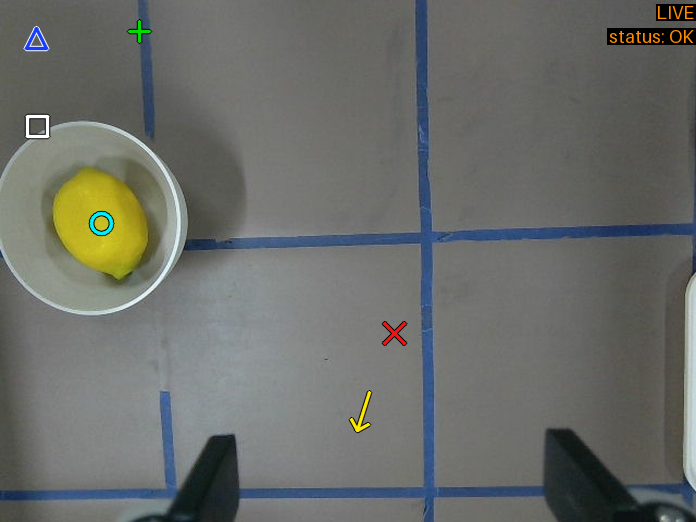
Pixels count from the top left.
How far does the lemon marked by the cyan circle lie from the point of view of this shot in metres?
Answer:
0.405
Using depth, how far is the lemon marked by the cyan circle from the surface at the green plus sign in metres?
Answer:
0.177
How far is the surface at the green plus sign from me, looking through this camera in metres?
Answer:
0.445
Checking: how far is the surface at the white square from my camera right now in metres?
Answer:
0.460
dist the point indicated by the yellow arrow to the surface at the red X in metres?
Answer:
0.097
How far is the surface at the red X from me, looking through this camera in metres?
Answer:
0.460
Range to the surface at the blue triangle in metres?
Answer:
0.450
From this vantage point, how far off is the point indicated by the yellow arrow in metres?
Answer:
0.470
